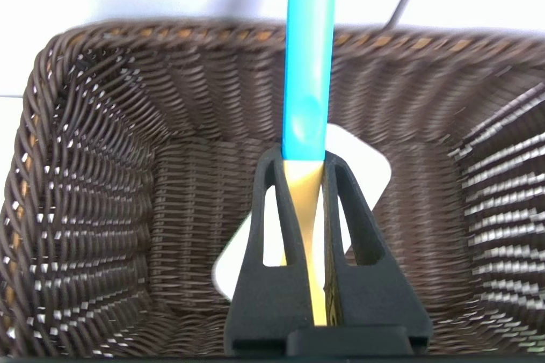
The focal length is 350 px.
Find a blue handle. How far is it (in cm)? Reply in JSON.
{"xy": [305, 76], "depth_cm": 11.1}
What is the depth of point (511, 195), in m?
0.23
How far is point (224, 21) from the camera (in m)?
0.19
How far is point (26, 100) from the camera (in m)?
0.17
